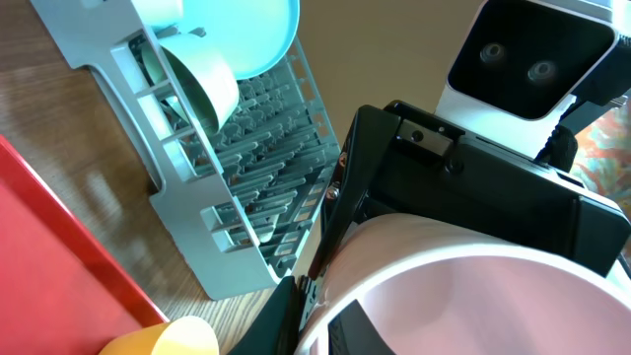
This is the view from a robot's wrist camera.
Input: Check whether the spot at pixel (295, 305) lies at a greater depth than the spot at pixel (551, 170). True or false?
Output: false
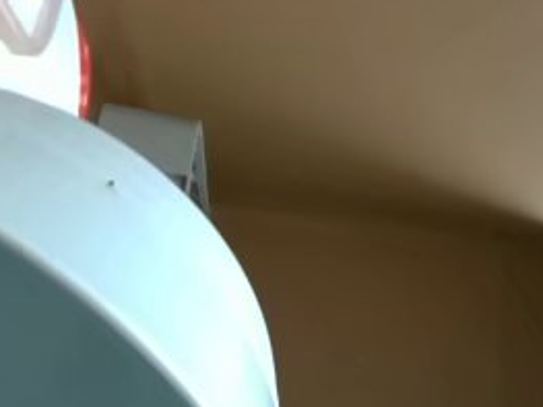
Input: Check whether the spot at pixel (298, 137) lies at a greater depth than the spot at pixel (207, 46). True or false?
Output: true
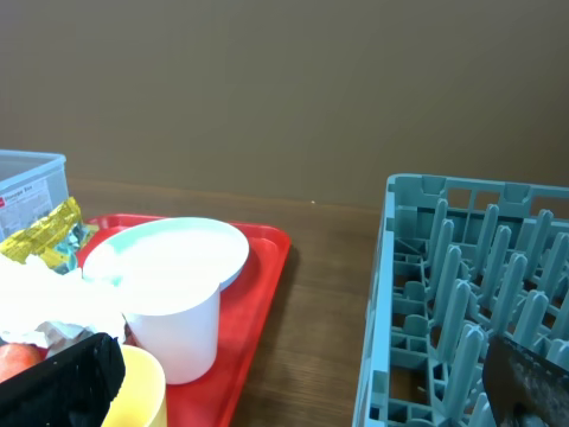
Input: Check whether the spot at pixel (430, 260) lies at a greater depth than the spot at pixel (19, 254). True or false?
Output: true
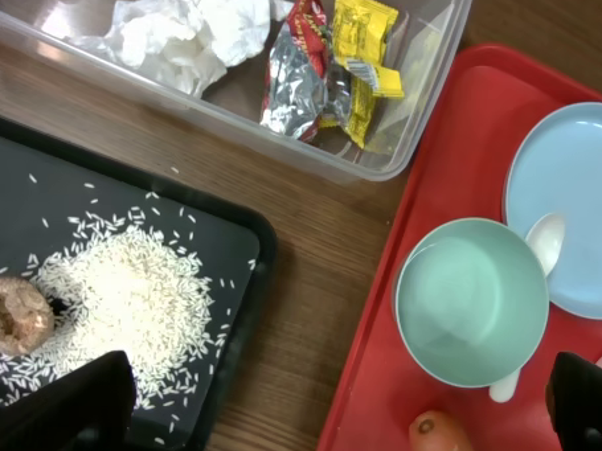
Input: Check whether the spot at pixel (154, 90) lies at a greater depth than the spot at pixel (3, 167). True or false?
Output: false
